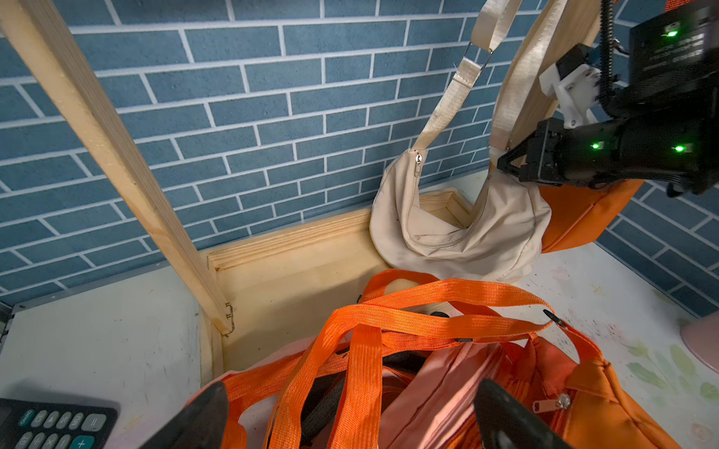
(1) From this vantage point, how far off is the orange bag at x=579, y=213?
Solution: 34.2 cm
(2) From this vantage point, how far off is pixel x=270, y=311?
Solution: 42.4 cm
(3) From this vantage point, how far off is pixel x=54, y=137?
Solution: 32.7 cm
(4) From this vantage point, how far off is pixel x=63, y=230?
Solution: 40.0 cm
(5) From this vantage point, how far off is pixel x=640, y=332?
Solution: 45.7 cm
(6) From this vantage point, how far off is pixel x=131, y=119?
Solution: 33.9 cm
